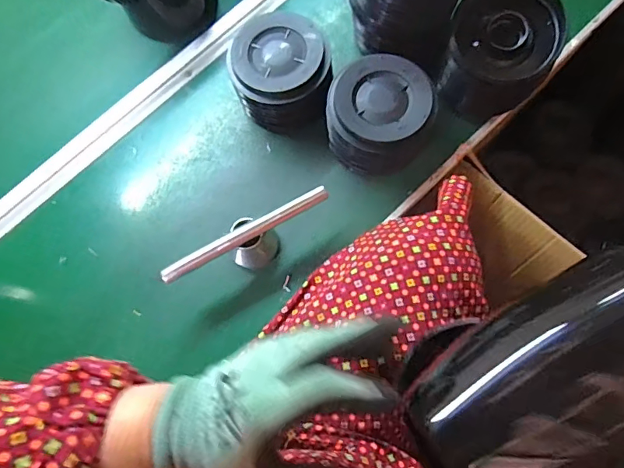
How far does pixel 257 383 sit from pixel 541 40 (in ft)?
1.623

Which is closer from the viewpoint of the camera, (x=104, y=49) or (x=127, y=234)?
(x=127, y=234)

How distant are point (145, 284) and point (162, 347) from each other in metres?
0.081

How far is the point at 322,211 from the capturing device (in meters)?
0.586

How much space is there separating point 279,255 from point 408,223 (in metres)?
0.167

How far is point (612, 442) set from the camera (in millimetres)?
275

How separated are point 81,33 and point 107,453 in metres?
0.621

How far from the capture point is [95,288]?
0.572 meters

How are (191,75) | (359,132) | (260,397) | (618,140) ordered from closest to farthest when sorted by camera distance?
1. (260,397)
2. (359,132)
3. (191,75)
4. (618,140)

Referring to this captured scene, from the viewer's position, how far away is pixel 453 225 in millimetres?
477

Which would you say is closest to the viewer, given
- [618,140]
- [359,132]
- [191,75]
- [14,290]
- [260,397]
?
[260,397]

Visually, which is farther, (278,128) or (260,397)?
(278,128)

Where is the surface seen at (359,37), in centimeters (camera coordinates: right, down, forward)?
(6.5, -27.3, 64.4)

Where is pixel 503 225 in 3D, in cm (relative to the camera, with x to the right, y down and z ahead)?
(25.7, -1.1, 62.0)

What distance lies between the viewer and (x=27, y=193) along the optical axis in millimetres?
602

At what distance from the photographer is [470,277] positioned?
0.462 metres

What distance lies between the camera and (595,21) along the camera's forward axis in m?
0.629

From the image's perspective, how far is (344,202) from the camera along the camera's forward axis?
0.587 m

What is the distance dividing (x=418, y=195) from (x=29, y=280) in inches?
19.51

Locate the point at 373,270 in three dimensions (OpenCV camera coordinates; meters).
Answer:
(0.060, 0.036, 0.455)

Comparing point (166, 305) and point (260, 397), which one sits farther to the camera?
point (166, 305)

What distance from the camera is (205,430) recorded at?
0.276m

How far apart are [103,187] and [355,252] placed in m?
0.343
